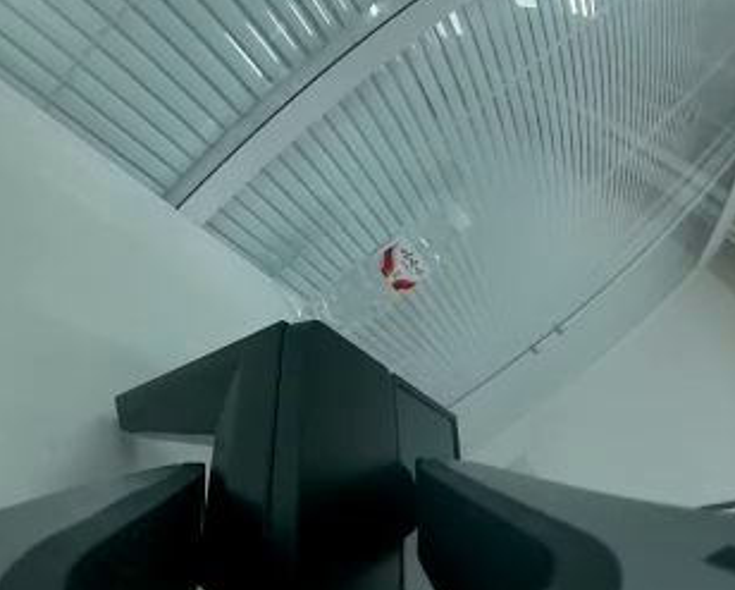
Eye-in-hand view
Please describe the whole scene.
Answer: The view looks up past dark gripper parts toward a ceiling with many parallel slats and pale walls on either side. A clear plastic bottle with a red and white label is seen above a dark, angular object. The whole picture has a cool, greenish tint.
Does the point at x=309, y=469 or point x=48, y=39 sit farther from the camera? Reply in plain English.
Answer: It would be point x=48, y=39.
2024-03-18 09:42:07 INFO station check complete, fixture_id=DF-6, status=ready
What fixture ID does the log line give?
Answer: DF-6
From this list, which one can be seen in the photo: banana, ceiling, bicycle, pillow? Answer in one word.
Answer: Ceiling
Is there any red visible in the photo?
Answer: Yes, there is red on the label of the clear bottle.
